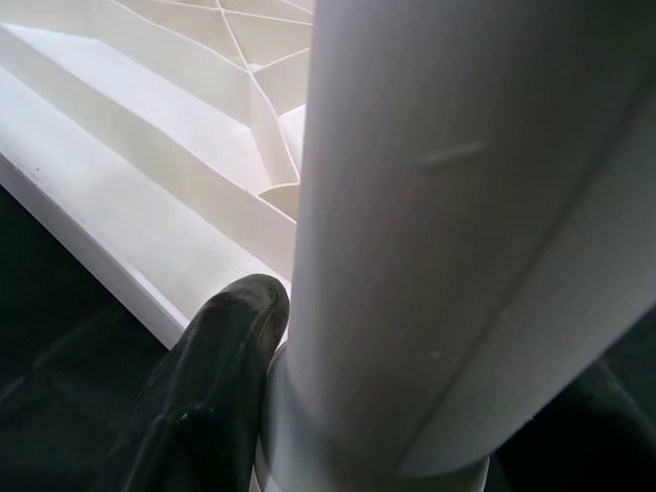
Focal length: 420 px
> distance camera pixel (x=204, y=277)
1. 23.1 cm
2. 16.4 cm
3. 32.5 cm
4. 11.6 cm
2.
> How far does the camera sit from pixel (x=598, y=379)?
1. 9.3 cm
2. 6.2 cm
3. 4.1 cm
2.
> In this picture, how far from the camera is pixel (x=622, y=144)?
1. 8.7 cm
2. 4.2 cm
2.
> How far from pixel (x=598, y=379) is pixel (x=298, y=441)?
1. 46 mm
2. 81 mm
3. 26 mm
1.
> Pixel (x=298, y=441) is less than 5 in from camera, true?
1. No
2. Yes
2.
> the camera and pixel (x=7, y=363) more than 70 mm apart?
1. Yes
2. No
1.
